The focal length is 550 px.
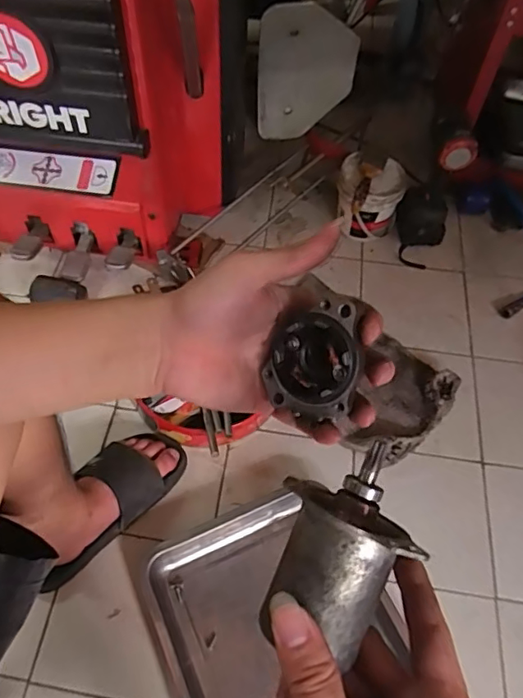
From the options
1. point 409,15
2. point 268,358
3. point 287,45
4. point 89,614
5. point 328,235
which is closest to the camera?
point 328,235

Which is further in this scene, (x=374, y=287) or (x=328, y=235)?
(x=374, y=287)

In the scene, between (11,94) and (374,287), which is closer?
(11,94)

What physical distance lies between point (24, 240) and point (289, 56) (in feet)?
1.863

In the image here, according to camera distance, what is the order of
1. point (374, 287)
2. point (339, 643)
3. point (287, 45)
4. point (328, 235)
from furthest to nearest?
point (374, 287)
point (287, 45)
point (328, 235)
point (339, 643)

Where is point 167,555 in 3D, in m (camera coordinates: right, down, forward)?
(-0.129, 0.282, 0.745)

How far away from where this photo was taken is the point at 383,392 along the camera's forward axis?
909 millimetres

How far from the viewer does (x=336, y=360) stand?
315 mm

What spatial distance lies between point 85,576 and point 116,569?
0.139 ft

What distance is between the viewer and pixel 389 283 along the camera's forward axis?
1087 millimetres

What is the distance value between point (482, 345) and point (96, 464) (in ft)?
2.267

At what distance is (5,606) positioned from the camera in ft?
1.439

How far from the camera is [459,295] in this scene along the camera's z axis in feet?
3.500

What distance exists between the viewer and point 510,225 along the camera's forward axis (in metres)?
1.157

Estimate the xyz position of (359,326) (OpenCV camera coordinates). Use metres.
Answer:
(0.056, -0.013, 0.321)

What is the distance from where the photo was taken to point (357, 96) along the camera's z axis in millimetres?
1378

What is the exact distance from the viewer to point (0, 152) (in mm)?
839

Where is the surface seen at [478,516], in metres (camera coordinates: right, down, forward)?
(0.321, 0.250, 0.840)

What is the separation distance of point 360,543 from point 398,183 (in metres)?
0.950

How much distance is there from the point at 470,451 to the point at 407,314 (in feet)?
0.903

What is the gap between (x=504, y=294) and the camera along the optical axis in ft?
3.511

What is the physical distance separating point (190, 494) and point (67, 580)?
0.203 metres

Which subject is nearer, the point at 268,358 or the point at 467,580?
the point at 268,358
